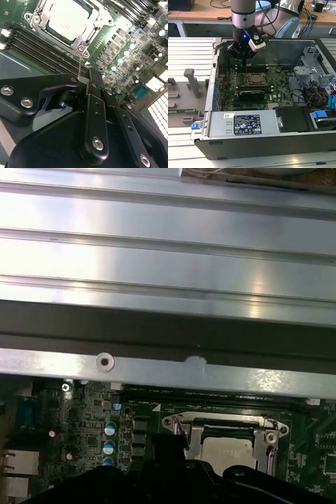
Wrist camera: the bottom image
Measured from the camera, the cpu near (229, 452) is 8.6 inches away.
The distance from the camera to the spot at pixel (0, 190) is 8.7 inches.
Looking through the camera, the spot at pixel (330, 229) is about 10.1 inches away.
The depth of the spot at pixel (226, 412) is 8.9 inches.
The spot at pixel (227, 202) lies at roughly 9.8 inches from the camera.
